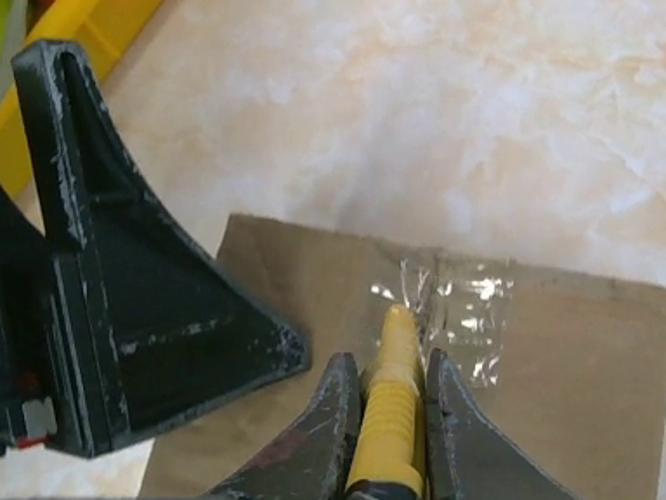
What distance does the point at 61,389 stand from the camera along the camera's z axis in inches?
6.88

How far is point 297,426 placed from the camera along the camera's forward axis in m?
0.104

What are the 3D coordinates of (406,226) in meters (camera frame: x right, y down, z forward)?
(0.039, -0.012, 0.356)

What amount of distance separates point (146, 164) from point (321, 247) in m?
0.193

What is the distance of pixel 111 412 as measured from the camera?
0.564 feet

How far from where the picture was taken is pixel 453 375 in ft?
0.417

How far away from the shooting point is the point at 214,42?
1.395ft

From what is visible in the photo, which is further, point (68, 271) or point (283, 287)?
point (283, 287)

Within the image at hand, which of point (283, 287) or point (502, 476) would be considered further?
point (283, 287)

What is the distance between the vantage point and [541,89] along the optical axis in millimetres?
367

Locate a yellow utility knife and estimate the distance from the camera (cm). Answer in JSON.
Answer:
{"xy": [385, 417], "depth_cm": 10.4}

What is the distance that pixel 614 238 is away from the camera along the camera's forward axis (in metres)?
0.328

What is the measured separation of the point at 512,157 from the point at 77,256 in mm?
248

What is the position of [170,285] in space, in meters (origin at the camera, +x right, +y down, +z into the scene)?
(-0.045, 0.010, 0.201)

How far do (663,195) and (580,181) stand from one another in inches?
1.68

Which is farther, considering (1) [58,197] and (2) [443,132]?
(2) [443,132]

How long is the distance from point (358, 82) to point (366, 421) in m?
0.314

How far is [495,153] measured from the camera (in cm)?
35.9
